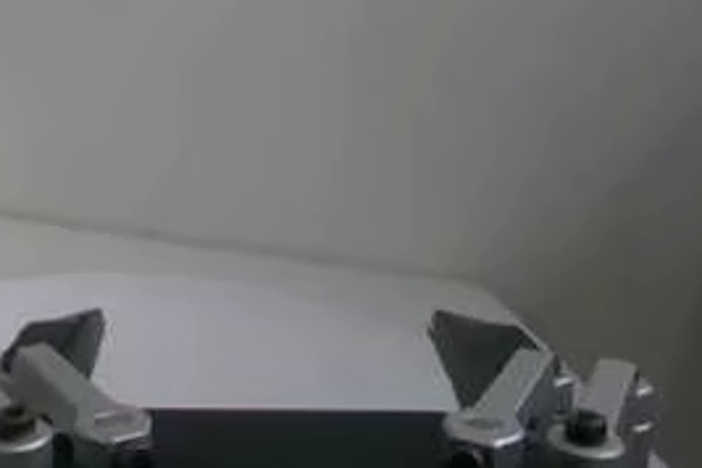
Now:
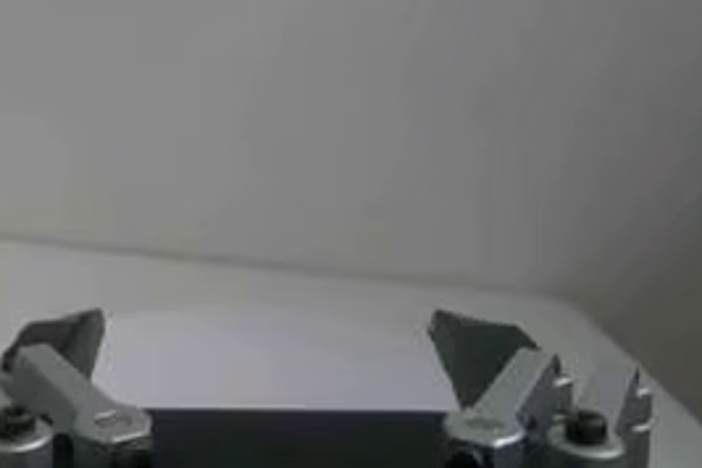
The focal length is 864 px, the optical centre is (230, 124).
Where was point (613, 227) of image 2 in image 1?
[529, 216]
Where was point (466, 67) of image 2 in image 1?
[397, 54]
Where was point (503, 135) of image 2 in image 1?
[429, 122]
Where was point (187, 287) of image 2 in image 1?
[117, 257]
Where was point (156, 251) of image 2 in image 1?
[87, 222]
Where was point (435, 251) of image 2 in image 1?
[359, 232]
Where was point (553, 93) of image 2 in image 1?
[478, 84]
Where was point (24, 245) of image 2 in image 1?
out of view
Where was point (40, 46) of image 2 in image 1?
out of view
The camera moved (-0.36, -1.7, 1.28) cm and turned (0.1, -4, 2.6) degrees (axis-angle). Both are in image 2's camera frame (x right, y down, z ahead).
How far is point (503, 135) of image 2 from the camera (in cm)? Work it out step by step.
In image 1: (429, 122)
Lens distortion: small
Corrected for the turn = (429, 122) rotated by (-0.1, 4, -2.6) degrees = (493, 113)
Parallax in y = 113 - 135 = -22 px
Pixels from centre = 113 - 124 = -11 px
Depth = (focal length × move down - pixels from centre × move ahead) / parallax = (864 × (-1.7) - (-11) × 1.28) / (-22) = (-1468.8 - (-14.08)) / (-22) = -1454.72 / (-22) = 66.1 cm
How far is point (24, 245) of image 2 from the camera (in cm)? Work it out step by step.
In image 1: out of view, so can't triangulate
Depth ≈ 66.3 cm
